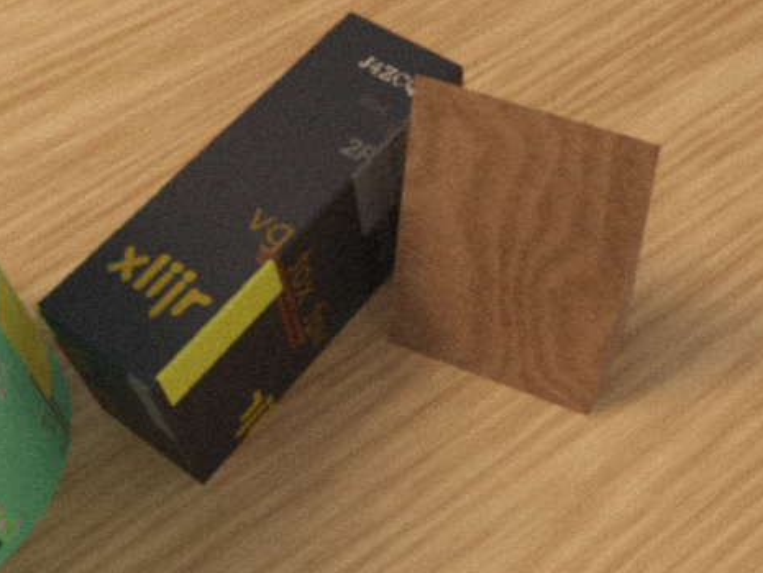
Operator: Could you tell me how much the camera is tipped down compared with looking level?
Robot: about 57 deg
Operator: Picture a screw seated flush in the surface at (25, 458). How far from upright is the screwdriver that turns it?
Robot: about 88 deg
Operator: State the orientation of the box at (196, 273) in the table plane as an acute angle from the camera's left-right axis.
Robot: about 52 deg
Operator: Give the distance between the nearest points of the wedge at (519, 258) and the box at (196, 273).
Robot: about 0.5 centimeters
